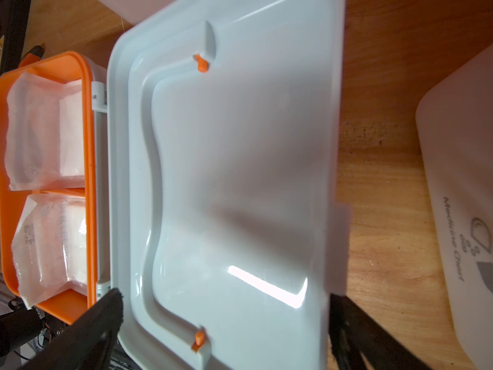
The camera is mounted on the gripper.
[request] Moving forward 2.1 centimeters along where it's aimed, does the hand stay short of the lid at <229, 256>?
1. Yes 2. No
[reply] 1
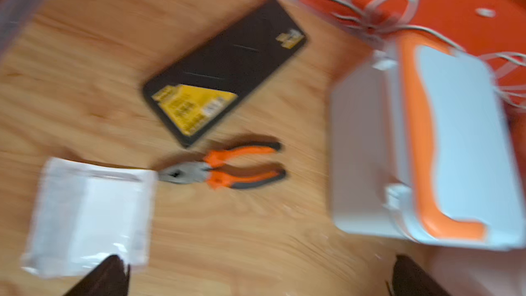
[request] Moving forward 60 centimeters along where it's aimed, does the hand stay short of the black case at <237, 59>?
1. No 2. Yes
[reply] 1
